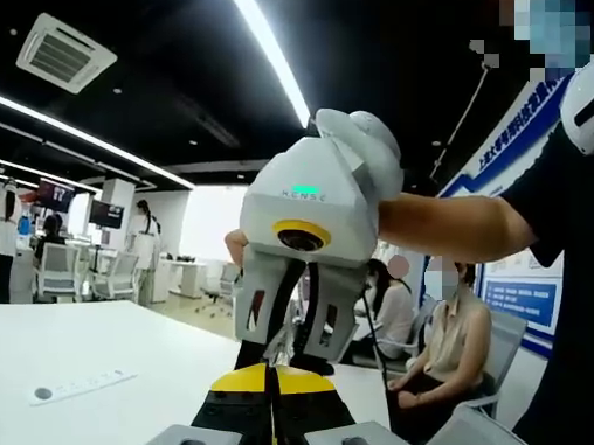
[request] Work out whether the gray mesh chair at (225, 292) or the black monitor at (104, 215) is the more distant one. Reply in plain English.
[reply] That would be the gray mesh chair.
